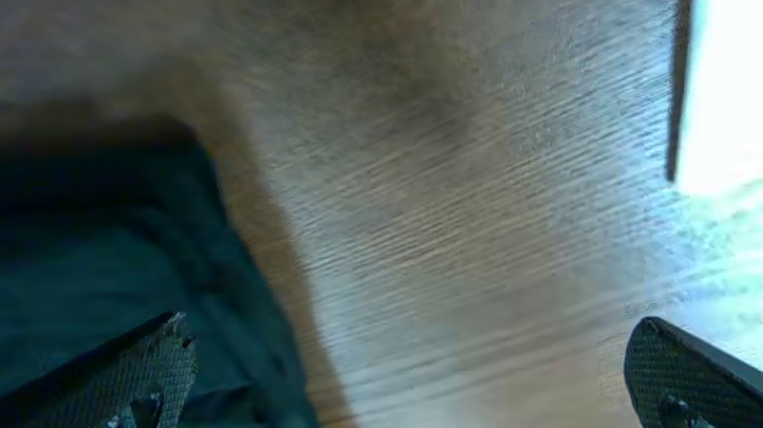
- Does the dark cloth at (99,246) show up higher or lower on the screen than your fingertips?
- Higher
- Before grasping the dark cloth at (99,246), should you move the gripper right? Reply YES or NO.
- NO
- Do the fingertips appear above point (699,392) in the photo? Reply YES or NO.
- YES
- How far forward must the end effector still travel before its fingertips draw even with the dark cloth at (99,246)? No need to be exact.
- About 5 cm
